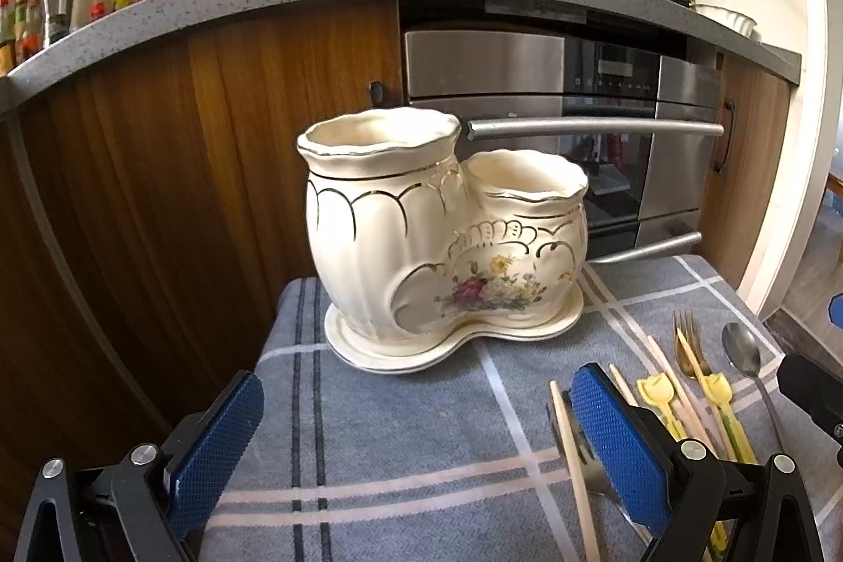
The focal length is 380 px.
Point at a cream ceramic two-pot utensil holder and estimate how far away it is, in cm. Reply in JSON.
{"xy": [437, 241], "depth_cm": 18.6}
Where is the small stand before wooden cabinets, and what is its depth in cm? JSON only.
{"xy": [140, 203], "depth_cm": 34.3}
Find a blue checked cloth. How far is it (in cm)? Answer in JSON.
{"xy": [406, 476], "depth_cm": 18.5}
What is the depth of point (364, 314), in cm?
20.9
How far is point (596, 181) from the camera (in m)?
0.512
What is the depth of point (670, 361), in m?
0.232
